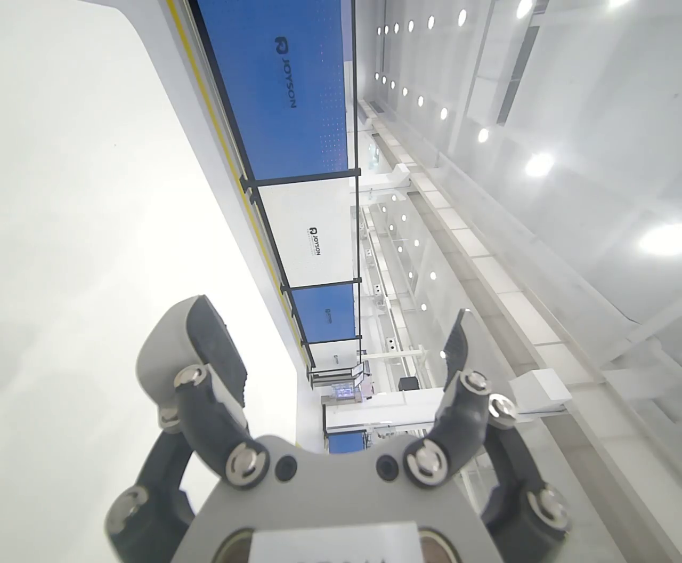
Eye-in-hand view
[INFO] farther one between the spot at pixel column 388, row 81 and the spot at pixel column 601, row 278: the spot at pixel column 388, row 81
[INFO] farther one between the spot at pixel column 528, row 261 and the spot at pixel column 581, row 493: the spot at pixel column 528, row 261
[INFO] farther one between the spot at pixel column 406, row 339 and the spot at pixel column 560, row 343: the spot at pixel column 406, row 339
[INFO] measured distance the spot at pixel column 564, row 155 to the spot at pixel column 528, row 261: 1.39 m
